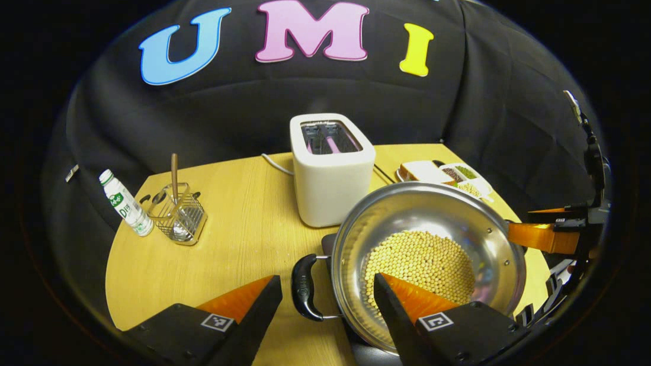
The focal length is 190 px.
Query: What's the depth of the point at (201, 118) in this frame?
Result: In camera coordinates, the point at (201, 118) has a depth of 51 centimetres.
Query: Of the two, the point at (394, 177) and the point at (318, 93), which one is farther back?
Result: Of the point at (394, 177) and the point at (318, 93), the one farther from the camera is the point at (318, 93).
Query: How far off is the point at (212, 171) from whoever took this picture?
Result: Along the camera's viewing axis, the point at (212, 171) is 52 centimetres out.
Query: whats closer to the camera the point at (350, 233) or the point at (411, 167)
Result: Looking at the point at (350, 233) and the point at (411, 167), what sits nearer the lens is the point at (350, 233).
